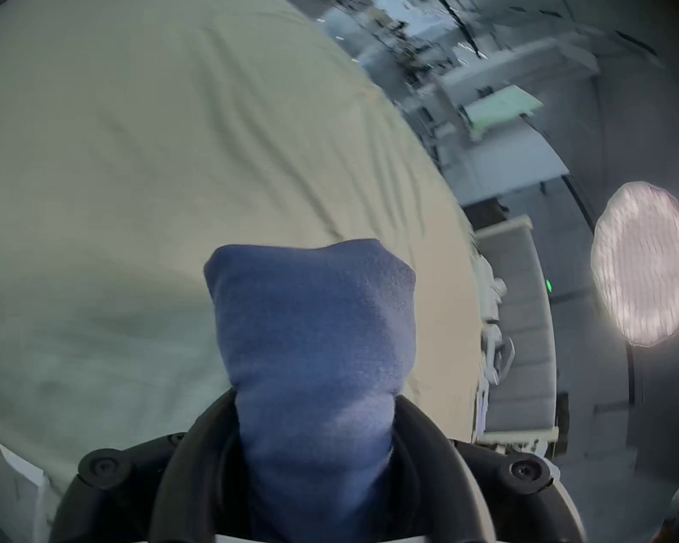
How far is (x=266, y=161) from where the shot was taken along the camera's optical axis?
21.7cm

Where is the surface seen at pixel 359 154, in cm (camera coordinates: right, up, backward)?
(3.4, 18.5, -35.8)

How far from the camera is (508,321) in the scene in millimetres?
1116

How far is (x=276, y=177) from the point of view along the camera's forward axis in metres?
0.223

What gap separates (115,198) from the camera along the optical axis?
0.112 metres

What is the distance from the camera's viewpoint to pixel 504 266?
129.4 centimetres

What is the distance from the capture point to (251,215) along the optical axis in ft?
0.639

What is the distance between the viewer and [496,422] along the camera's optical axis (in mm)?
875

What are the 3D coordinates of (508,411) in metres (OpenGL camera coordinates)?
(0.822, -0.662, -0.864)

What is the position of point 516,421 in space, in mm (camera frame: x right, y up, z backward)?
(843, -696, -811)

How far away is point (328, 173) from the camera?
0.285 meters

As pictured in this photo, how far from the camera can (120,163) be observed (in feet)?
0.374

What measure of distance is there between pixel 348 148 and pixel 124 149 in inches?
11.53
